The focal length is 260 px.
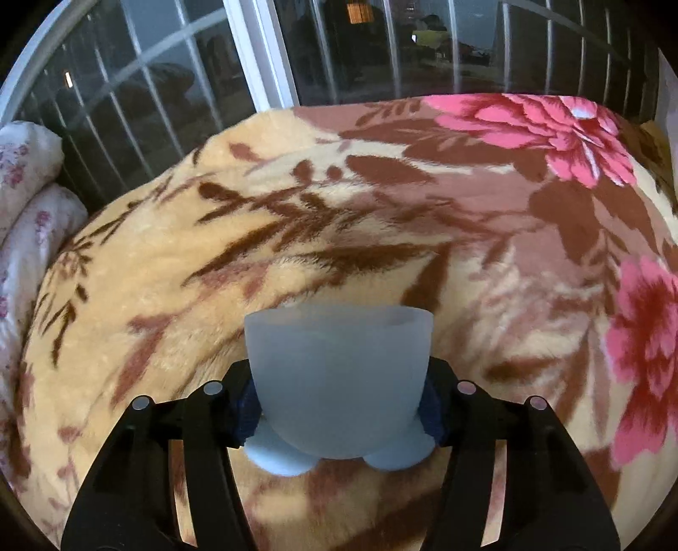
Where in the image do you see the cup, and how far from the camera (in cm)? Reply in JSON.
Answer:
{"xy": [339, 382], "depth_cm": 7.2}

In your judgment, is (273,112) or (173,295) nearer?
(173,295)

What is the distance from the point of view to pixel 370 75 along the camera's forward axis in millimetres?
338

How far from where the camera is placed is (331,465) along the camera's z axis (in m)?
0.087

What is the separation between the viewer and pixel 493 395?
0.303ft

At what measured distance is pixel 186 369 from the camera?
0.120 metres

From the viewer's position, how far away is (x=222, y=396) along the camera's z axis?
0.072 metres

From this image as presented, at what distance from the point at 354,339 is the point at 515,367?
0.279 feet

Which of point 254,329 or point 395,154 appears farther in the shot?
point 395,154

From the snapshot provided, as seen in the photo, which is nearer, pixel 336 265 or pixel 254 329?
pixel 254 329

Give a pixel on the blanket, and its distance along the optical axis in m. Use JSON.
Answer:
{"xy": [178, 271], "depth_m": 0.169}

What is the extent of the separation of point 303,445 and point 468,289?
11.0 cm

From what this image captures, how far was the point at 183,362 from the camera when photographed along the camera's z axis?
0.403ft

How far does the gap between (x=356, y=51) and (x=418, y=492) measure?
0.502m

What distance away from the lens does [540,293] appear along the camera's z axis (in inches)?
4.59

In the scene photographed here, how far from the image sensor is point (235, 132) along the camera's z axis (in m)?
0.256

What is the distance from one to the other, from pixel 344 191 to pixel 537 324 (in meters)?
0.156

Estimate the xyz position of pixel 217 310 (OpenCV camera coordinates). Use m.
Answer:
(-0.074, 0.020, 0.143)

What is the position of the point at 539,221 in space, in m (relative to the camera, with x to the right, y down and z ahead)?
(0.146, -0.041, 0.148)
